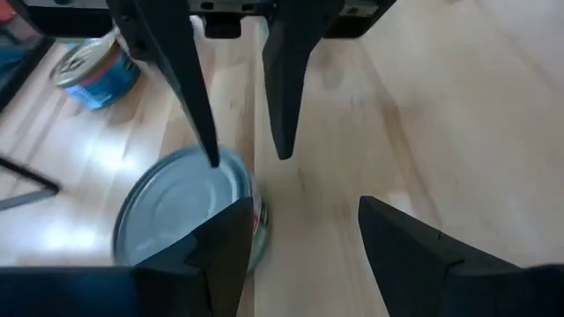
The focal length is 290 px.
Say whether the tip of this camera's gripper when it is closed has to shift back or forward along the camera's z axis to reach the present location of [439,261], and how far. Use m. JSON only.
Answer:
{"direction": "back", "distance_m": 0.048}

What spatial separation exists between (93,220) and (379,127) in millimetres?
225

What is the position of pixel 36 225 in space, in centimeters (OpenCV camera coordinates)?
(-21.3, 5.6, 24.3)

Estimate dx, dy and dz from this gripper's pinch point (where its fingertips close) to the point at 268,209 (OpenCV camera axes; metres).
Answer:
(-0.020, 0.010, 0.065)

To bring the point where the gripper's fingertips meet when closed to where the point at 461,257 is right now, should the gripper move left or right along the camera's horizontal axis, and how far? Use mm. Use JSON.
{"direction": "right", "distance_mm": 28}

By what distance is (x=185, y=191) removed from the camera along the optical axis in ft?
0.526

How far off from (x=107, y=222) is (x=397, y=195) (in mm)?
208

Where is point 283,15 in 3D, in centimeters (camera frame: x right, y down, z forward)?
(0.0, -6.5, 12.6)

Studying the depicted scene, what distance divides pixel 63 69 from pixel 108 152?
0.427ft

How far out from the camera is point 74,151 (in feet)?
0.948

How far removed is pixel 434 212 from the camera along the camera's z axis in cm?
14.2

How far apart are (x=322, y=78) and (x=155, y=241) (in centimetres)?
16.2

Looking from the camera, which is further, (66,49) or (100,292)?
(66,49)

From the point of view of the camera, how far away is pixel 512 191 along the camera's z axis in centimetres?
13.5

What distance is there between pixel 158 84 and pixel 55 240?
0.172 m

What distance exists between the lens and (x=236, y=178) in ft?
0.504

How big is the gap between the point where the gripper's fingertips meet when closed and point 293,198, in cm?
6.4

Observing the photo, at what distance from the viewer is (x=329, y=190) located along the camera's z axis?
0.551 ft

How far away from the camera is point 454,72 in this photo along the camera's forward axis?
0.183 meters

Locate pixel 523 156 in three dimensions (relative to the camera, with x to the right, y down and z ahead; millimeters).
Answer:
(120, -2, 141)

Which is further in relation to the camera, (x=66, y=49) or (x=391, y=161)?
(x=66, y=49)

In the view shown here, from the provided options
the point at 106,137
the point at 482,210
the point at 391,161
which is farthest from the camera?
the point at 106,137

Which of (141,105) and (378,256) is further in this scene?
(141,105)

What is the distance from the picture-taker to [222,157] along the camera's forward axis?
6.49 inches

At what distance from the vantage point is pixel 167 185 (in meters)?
0.167

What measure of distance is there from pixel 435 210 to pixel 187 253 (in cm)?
12.5

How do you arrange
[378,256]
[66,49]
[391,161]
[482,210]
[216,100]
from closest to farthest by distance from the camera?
[378,256] < [482,210] < [391,161] < [216,100] < [66,49]
